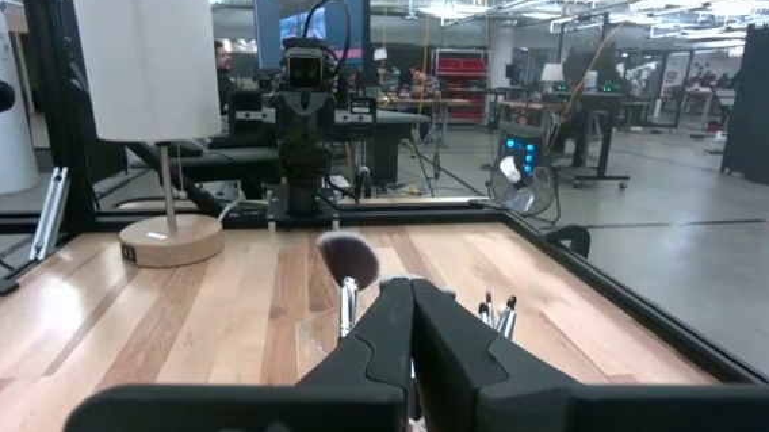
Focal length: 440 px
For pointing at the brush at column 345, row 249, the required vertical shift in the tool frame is down.
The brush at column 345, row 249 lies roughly 23.5 cm from the fingertips.
